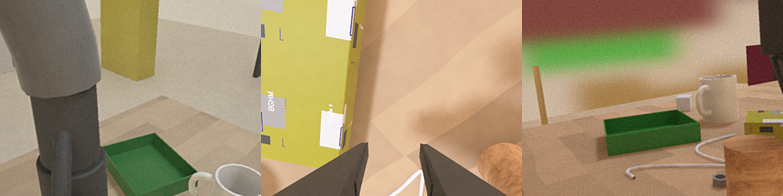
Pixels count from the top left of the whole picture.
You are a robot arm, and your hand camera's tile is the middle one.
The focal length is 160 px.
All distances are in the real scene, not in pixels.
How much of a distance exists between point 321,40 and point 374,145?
11.3 cm

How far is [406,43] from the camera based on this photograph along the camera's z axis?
14.0cm

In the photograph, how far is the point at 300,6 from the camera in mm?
107

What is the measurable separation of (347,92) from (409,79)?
0.186ft

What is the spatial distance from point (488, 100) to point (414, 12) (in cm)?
10.4

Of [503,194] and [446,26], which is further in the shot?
[446,26]

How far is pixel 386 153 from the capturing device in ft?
0.570

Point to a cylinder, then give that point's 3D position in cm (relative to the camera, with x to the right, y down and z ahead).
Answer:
(503, 168), at (9.6, 6.0, 13.8)

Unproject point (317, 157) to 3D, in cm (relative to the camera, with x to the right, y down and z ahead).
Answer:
(-6.5, 5.2, 14.1)

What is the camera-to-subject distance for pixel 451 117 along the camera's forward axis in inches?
6.20

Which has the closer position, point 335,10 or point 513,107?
point 335,10

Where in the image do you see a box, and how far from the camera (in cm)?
(309, 78), 12.1 cm

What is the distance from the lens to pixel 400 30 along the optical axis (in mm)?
137

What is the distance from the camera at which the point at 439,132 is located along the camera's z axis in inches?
6.41

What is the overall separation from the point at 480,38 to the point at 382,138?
0.424ft

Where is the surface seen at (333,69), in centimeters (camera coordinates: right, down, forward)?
(-4.3, -2.1, 11.8)

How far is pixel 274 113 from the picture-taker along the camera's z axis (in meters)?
0.131

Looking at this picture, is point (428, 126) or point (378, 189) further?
point (378, 189)

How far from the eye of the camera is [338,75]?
11.9cm
